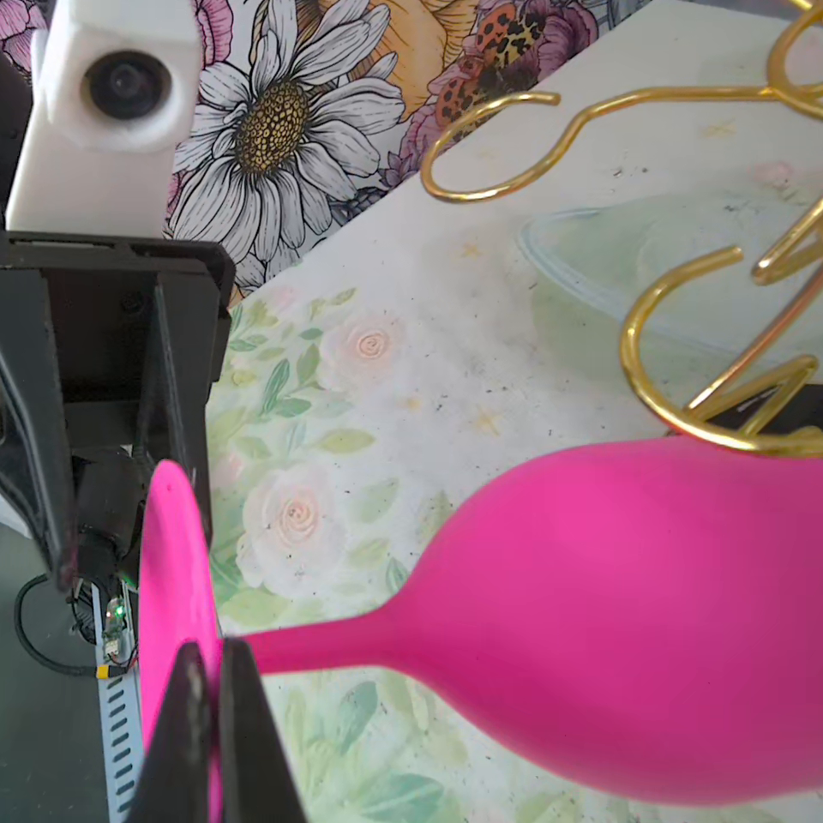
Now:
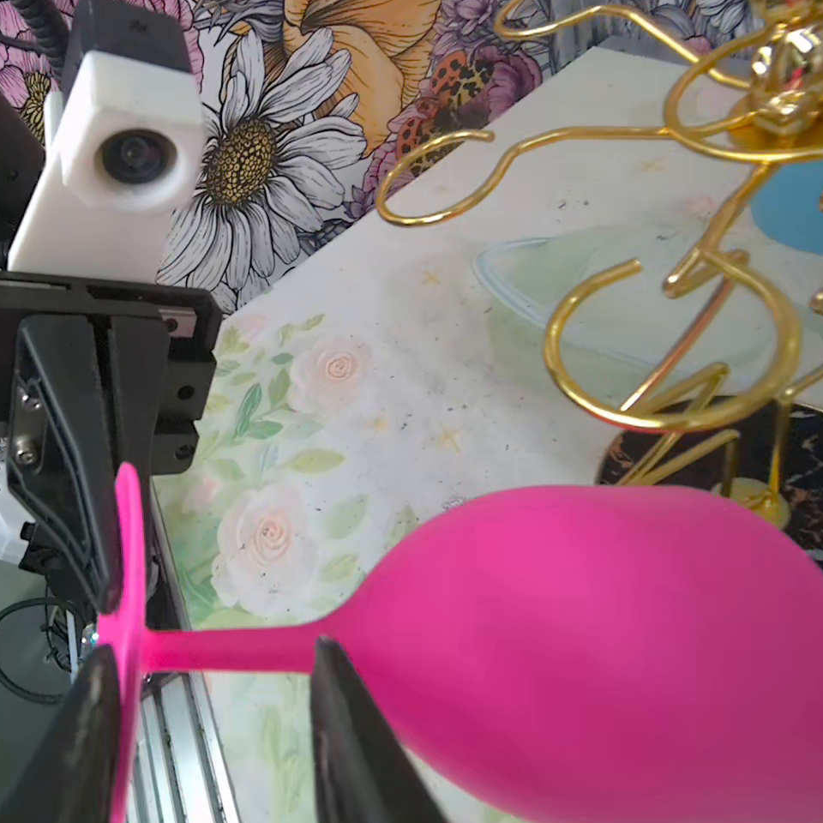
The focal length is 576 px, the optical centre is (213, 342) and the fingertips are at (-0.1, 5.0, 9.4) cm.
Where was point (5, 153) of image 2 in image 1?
[4, 111]
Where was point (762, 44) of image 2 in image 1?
out of view
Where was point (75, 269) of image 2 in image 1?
[73, 225]
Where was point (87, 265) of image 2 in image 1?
[84, 219]
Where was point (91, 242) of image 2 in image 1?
[86, 190]
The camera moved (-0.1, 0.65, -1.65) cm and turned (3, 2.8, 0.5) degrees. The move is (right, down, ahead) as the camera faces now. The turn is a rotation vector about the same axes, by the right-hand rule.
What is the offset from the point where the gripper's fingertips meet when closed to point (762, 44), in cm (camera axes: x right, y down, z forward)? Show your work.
Same point in image 1: out of view, so can't triangulate
Depth ~ 17.0 cm
Right of the camera ~ 16.2 cm
Down from the camera ~ -8.3 cm
Offset = (right, down, depth) - fingertips = (16.2, -8.3, 17.0) - (-0.1, 5.0, 9.4) = (16.3, -13.3, 7.6) cm
Is that point where the fingertips would close? no
